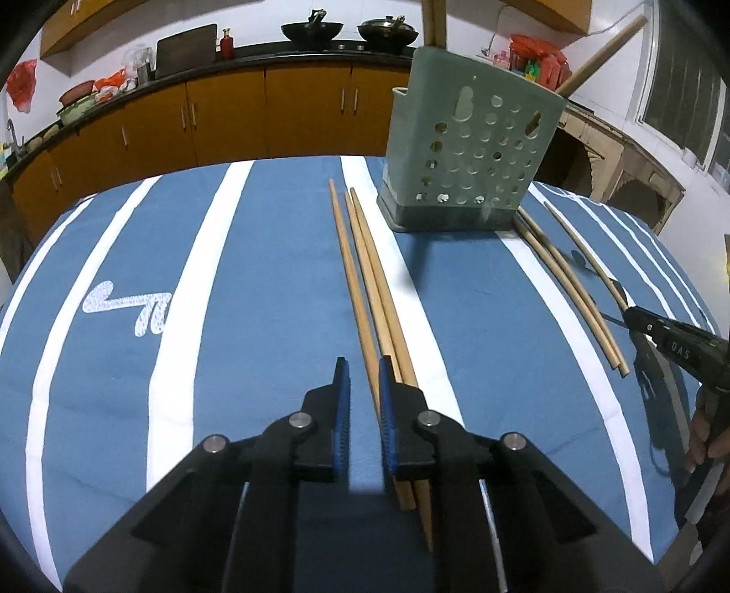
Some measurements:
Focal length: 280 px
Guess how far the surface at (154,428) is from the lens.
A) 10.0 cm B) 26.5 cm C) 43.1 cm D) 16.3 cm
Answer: A
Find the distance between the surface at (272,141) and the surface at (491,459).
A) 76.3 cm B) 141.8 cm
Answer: B
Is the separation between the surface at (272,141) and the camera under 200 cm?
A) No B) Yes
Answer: B
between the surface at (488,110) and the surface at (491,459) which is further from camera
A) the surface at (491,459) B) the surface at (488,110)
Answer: B
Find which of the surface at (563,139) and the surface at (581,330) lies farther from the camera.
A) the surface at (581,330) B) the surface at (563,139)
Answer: B
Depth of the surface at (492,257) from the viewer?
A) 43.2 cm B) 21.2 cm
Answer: B
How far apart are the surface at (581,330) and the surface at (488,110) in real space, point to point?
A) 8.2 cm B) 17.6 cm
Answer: B
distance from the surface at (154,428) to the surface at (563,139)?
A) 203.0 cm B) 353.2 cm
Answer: A
